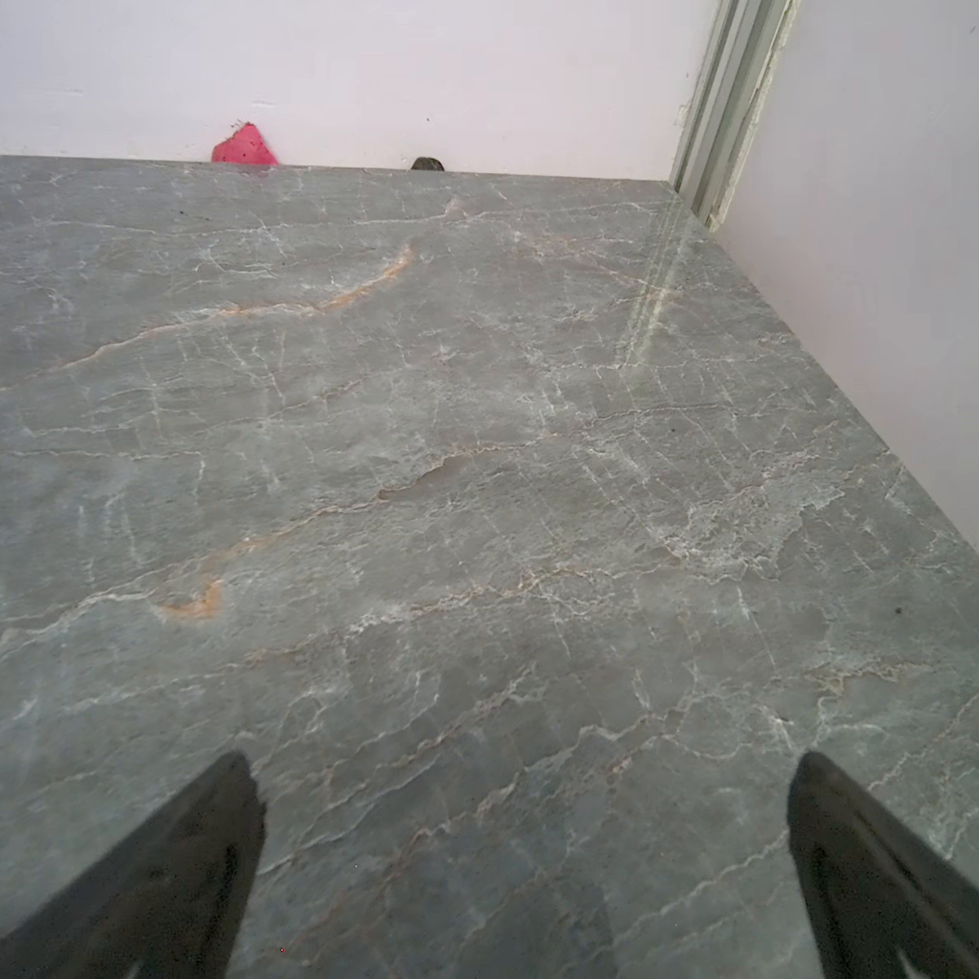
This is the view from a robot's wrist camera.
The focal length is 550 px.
Query: Operator here: in the gripper camera, should I jog up or down to aim at the pink scrap near <245, 152>?
Options: down | up
Result: up
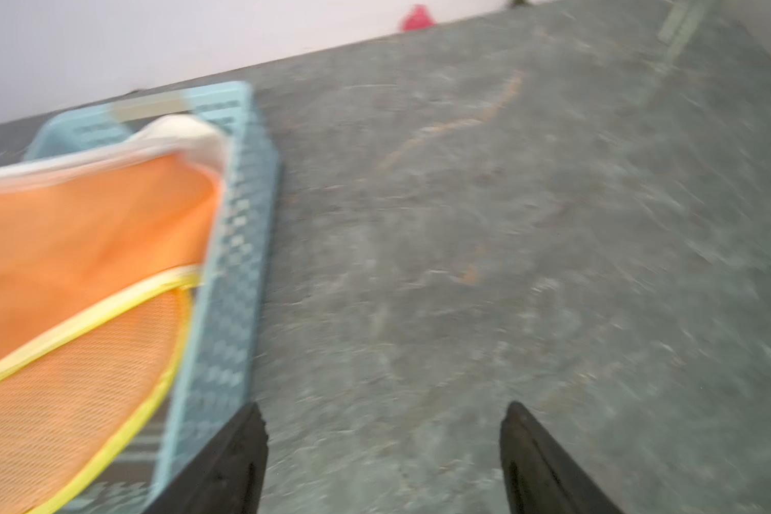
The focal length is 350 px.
Query: Operator here: in the gripper camera, should I jog up or down to aim at the small pink scrap near <417, 18>?
Options: up | down
Result: up
